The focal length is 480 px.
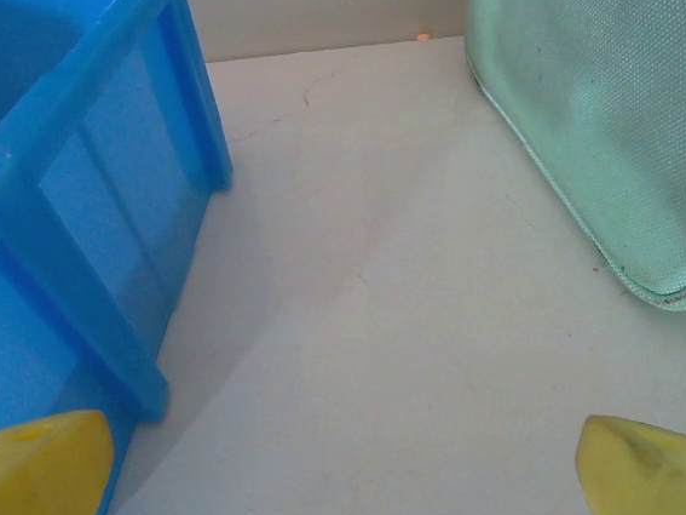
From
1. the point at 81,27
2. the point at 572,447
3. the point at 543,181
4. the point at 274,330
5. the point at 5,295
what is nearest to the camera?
the point at 5,295

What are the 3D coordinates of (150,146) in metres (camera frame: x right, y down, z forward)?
(-0.077, -0.044, 0.190)

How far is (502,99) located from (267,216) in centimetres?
16.2

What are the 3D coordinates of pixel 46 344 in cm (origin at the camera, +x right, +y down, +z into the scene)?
(-7.8, 2.3, 12.3)

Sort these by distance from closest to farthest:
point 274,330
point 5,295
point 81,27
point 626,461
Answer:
point 626,461
point 5,295
point 274,330
point 81,27

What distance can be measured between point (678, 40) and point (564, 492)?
154 mm

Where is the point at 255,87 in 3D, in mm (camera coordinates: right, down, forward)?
(-64, -125, 352)

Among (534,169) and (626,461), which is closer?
(626,461)

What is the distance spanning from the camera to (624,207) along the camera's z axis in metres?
0.197

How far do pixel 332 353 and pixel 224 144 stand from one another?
5.45 inches

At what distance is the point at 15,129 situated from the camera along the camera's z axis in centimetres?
11.3

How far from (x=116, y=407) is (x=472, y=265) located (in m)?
0.157

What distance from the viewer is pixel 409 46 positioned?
38.2 centimetres

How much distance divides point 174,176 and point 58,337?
105mm

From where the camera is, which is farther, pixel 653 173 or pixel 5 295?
pixel 653 173

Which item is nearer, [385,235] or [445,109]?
[385,235]

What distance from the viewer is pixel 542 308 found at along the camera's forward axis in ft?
0.661

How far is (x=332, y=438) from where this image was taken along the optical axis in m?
0.169

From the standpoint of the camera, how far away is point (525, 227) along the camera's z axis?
23.5 centimetres

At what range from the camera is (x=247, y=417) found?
177mm

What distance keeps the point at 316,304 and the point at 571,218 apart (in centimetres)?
13.4

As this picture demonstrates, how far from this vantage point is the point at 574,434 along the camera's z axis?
164 millimetres

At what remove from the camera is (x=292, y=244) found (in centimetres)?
23.8
